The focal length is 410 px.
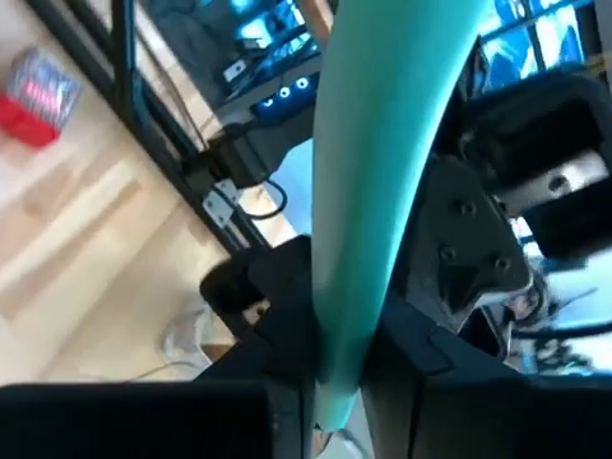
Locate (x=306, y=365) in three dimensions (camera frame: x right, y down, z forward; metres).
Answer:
(0.000, 0.021, 0.065)

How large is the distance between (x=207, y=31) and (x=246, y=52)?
265mm

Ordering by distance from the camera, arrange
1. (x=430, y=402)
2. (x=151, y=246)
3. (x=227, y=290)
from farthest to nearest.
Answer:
1. (x=151, y=246)
2. (x=227, y=290)
3. (x=430, y=402)

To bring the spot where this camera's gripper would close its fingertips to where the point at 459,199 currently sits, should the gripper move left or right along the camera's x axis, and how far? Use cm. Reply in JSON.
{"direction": "right", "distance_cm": 4.5}

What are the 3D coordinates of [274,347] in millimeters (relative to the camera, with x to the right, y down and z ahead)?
(-5, 19, 68)

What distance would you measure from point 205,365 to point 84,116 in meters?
0.342

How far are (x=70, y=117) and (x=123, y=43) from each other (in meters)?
0.109

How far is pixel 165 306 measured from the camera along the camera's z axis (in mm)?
546

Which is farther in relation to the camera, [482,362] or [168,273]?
[168,273]

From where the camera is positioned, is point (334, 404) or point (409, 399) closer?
point (409, 399)

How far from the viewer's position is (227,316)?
0.214 meters

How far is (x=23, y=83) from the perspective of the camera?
1.343 feet

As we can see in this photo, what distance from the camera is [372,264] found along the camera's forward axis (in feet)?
0.225

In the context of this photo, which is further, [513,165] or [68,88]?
[68,88]

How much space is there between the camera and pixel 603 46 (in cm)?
378.5

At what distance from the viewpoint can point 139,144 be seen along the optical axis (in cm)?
57.7

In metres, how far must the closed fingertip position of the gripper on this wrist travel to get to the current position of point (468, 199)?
0.067

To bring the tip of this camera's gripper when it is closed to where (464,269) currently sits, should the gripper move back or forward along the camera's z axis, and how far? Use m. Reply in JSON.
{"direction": "forward", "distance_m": 0.040}

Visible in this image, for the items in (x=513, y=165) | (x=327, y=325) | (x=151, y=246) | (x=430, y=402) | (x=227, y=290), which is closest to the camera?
(x=430, y=402)

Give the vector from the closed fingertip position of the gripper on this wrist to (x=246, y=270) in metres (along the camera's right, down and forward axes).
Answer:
(-0.037, 0.002, 0.088)

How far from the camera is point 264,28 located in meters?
2.501

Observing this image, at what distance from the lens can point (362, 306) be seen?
0.075 metres

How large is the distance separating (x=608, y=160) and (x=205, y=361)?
17.71 inches

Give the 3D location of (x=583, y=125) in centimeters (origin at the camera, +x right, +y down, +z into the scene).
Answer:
(9.3, -3.5, 14.0)

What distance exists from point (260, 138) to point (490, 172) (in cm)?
41.2

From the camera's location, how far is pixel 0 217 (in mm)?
403

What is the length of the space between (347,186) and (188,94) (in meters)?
0.697
